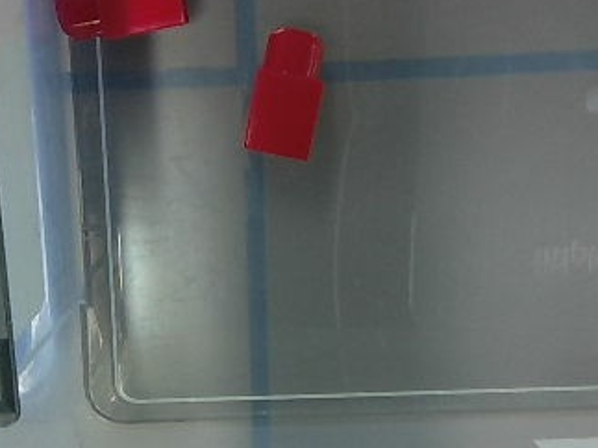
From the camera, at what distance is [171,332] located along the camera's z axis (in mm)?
447

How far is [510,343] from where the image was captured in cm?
46.8

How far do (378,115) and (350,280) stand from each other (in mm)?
86

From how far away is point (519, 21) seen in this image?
1.420 ft

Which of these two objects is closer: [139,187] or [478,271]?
[139,187]

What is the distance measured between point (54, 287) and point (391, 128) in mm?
183

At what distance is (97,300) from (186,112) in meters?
0.11

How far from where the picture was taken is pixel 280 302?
45.0 cm

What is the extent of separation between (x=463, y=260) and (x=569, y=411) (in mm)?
107

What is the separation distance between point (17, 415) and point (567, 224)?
0.982ft

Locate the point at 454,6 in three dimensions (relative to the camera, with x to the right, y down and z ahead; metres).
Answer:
(0.074, -0.105, 0.428)

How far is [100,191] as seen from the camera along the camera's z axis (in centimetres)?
42.8

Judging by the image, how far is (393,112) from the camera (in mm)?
436

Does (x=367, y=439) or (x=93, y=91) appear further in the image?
(x=367, y=439)

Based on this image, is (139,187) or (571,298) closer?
(139,187)

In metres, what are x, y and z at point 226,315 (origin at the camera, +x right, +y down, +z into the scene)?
(-0.038, 0.048, 0.448)

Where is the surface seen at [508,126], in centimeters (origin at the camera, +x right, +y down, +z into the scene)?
(10.4, -4.8, 44.3)

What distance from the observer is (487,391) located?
1.551 ft

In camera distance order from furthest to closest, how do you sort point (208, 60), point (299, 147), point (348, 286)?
1. point (348, 286)
2. point (208, 60)
3. point (299, 147)

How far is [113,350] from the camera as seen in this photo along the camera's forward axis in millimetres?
445

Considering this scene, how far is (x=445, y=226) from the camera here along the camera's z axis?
1.480 feet

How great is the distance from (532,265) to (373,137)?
10.9 cm

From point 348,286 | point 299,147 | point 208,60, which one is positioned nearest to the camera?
point 299,147
